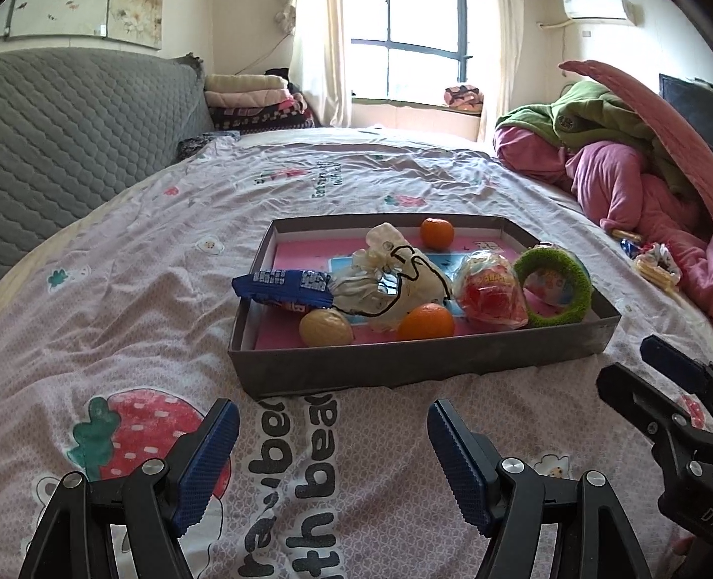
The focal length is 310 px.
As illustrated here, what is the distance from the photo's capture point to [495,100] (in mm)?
2346

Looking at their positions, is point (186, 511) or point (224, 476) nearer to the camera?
point (186, 511)

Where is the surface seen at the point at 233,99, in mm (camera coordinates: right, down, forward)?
(-706, -1164, 1501)

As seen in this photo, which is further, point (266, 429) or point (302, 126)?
point (302, 126)

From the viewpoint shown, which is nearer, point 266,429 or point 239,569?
point 239,569

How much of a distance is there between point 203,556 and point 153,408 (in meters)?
0.093

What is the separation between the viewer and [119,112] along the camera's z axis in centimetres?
65.8

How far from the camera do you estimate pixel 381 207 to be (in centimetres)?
46.9

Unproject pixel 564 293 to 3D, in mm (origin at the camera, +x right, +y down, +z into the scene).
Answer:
(183, -2, 228)

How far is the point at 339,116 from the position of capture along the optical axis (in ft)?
7.745

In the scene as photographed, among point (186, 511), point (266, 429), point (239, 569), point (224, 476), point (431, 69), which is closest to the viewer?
point (186, 511)

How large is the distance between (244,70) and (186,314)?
2784mm

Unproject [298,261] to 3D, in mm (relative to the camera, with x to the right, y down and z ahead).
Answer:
(-60, -30, 318)

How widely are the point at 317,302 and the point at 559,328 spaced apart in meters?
0.168

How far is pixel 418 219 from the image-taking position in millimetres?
371

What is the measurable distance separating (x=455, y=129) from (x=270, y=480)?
3249 millimetres

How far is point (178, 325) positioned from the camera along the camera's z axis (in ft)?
0.764

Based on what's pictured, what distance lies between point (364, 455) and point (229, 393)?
89 mm

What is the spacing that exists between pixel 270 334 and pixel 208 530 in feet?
0.459

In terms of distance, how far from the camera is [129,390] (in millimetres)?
155

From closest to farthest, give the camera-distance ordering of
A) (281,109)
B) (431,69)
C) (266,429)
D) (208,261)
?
(266,429) < (208,261) < (281,109) < (431,69)

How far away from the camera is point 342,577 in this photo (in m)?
0.089

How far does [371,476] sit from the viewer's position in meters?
0.134
